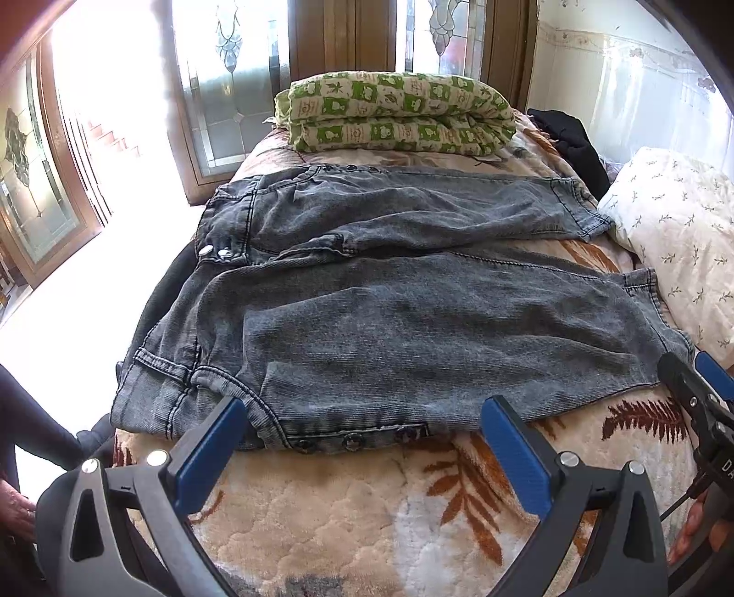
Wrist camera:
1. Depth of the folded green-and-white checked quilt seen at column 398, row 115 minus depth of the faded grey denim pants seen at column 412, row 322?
Around 204 millimeters.
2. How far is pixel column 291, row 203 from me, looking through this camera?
Around 279 millimeters.
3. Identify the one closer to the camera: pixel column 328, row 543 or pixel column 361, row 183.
Pixel column 328, row 543.
